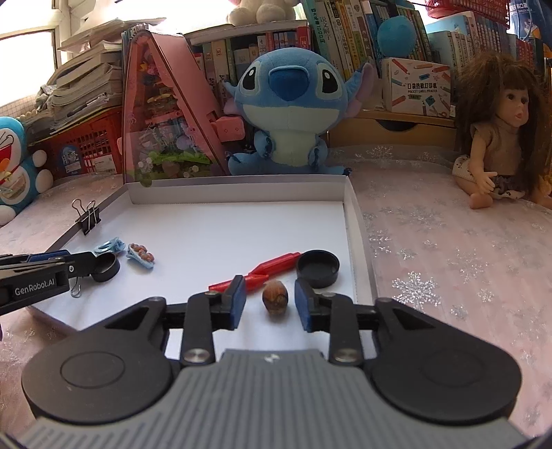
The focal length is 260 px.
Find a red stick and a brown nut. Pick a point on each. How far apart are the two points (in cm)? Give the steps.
Red stick: at (276, 265), depth ~ 19.9 cm
Brown nut: at (275, 293), depth ~ 16.1 cm
Difference across the image ~ 1.2 cm
Depth difference = 19.9 - 16.1 = 3.8 cm
Total distance = sqrt(difference across the image**2 + depth difference**2) = sqrt(1.2**2 + 3.8**2) = 4.0 cm
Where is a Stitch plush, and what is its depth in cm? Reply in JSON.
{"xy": [290, 94], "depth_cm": 27.3}
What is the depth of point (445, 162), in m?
0.353
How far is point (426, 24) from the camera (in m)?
0.343
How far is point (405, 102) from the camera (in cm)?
35.5
